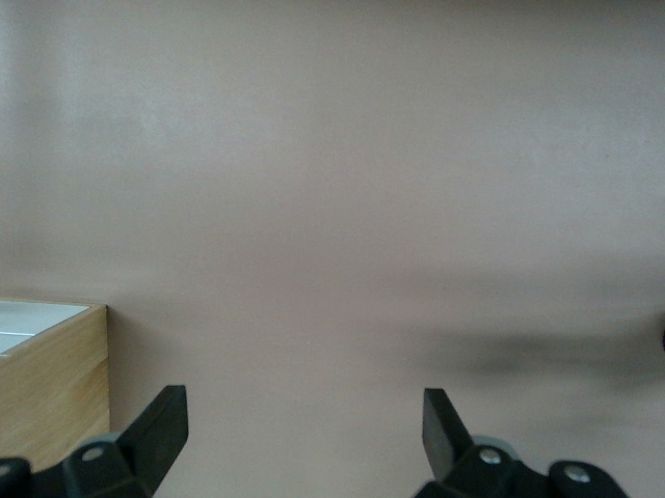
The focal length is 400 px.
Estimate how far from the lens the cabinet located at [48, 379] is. Around 42.6 cm.
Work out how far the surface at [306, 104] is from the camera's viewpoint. 48.8 cm, roughly.
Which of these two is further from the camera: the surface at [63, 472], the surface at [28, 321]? The surface at [28, 321] lies farther out.
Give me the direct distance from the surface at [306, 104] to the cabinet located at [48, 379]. About 42.1 cm, straight-line.
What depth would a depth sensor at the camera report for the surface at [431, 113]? 48.9 cm, roughly.
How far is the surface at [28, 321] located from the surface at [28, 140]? Looks like 22.5 cm.
